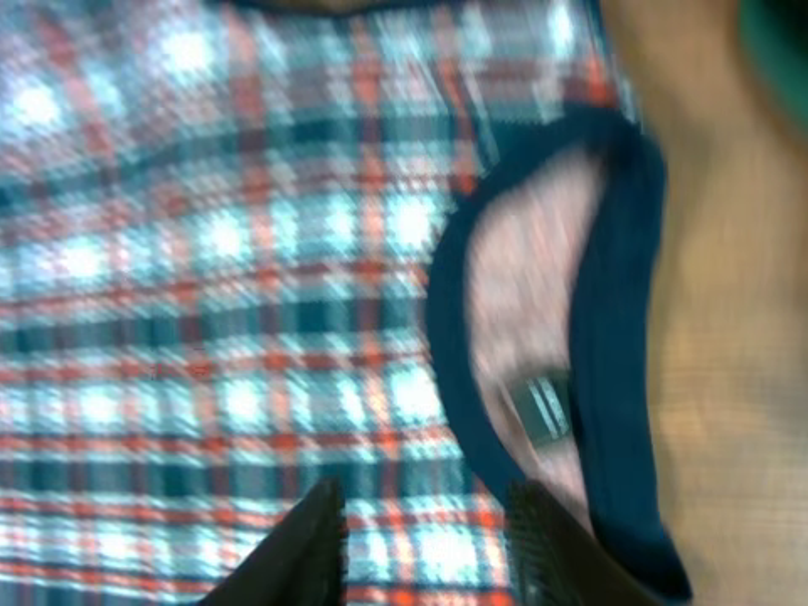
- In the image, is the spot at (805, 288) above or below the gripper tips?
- above
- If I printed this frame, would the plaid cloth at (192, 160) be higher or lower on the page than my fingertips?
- higher
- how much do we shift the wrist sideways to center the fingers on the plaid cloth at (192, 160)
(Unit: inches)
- left 4.3 in
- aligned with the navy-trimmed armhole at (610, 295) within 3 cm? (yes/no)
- no
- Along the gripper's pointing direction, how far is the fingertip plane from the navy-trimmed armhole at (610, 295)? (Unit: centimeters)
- 10.3 cm
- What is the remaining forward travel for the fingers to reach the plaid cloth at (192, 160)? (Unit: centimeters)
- 17.3 cm
